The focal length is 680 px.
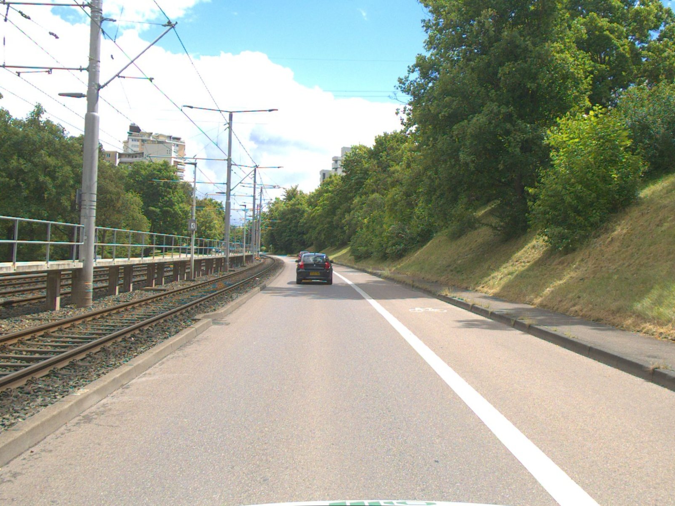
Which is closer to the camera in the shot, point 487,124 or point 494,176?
point 487,124

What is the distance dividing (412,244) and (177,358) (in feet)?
142

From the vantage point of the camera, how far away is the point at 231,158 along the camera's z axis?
4773 centimetres

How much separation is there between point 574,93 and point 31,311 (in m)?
22.4

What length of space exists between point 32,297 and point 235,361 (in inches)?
539

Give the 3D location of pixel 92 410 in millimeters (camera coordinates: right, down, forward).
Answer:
(-2318, 1420, 6484)

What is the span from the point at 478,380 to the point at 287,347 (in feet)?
12.2

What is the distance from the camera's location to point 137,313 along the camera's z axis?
16674mm

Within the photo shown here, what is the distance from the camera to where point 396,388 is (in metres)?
7.76

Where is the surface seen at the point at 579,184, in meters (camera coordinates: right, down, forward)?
(7.42, -2.00, 20.74)

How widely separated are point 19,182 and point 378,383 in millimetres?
41340

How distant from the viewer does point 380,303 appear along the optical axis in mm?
20554

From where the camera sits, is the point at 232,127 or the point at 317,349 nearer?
the point at 317,349

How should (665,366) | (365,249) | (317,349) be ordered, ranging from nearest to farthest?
(665,366), (317,349), (365,249)

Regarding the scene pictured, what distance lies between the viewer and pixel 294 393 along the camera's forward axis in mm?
7483

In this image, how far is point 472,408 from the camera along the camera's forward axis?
681 centimetres

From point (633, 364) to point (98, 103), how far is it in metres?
14.3

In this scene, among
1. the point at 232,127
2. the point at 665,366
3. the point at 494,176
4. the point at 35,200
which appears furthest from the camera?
the point at 232,127

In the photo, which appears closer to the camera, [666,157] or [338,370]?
[338,370]

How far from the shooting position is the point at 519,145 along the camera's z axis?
2693 centimetres

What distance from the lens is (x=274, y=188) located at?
4797 centimetres

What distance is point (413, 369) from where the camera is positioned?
29.6 feet

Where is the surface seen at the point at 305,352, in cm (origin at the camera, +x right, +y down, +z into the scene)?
(-50, 146, 1048)
